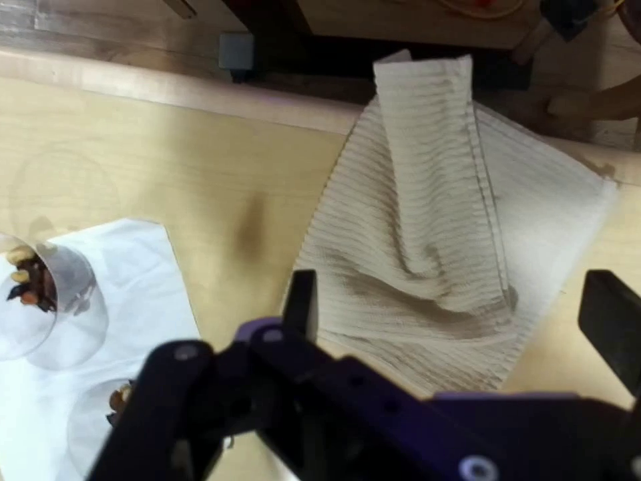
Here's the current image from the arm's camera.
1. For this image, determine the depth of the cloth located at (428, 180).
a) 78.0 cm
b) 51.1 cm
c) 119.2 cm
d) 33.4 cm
d
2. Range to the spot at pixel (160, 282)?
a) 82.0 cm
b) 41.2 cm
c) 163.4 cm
b
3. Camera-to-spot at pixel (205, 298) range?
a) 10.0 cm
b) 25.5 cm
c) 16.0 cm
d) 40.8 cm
d
